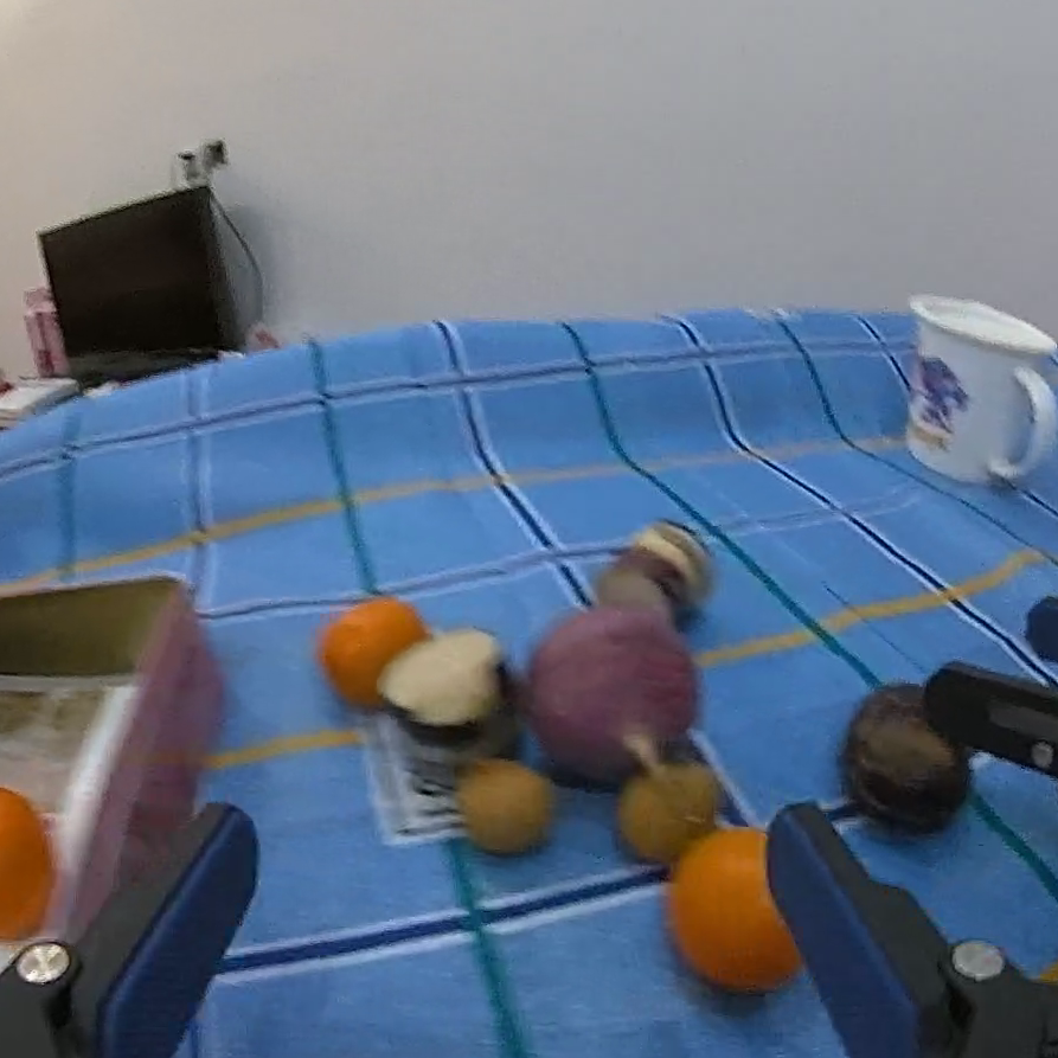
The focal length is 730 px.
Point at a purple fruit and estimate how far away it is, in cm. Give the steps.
Position in the image: (610, 683)
Edges: (538, 737), (679, 639)
Size in pixels = √((679 - 538)² + (737 - 639)²) = 172 px
Real size ≈ 4.7 cm
Depth = focal length × real size / size in pixels = 730 × 4.7 / 172 = 19.9 cm
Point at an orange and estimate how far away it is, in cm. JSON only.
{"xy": [729, 928], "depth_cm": 14.2}
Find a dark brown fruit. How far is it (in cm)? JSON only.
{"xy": [906, 773], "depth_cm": 17.7}
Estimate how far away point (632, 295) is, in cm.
131.8
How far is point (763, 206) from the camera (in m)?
1.116
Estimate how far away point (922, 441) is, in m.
0.386
